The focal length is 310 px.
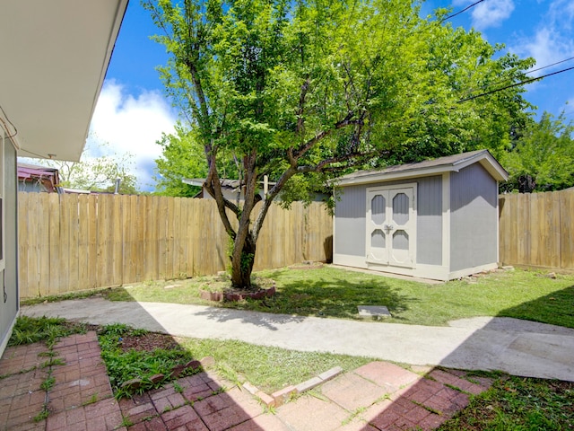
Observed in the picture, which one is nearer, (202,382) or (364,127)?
(202,382)

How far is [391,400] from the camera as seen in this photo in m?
2.21

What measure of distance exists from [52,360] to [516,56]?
18.7 meters

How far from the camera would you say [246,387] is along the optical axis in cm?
238

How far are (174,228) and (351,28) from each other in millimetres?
4918

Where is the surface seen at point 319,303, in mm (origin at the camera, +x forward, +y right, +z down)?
(4902, 516, 1393)

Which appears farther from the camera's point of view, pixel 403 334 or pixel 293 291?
pixel 293 291

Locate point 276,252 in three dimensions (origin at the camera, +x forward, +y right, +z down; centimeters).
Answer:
(832, -28, 100)

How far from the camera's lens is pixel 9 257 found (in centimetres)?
364

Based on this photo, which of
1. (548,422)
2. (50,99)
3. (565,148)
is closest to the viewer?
(548,422)

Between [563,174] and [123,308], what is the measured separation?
19.0 m

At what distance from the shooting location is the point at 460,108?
11078mm

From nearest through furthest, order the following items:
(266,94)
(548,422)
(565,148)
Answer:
(548,422), (266,94), (565,148)

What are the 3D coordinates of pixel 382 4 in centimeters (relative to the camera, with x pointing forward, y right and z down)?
(433, 133, -294)

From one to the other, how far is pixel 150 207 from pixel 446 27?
14.7 metres

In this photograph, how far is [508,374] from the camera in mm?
2604

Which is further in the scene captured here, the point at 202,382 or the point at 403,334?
the point at 403,334

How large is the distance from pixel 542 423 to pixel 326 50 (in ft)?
14.1

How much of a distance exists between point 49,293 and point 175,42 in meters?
4.54

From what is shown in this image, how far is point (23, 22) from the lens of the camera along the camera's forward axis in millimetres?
1814

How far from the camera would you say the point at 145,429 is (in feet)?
6.32

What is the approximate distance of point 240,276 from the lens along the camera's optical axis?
17.4 ft

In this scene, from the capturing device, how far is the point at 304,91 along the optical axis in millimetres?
4113
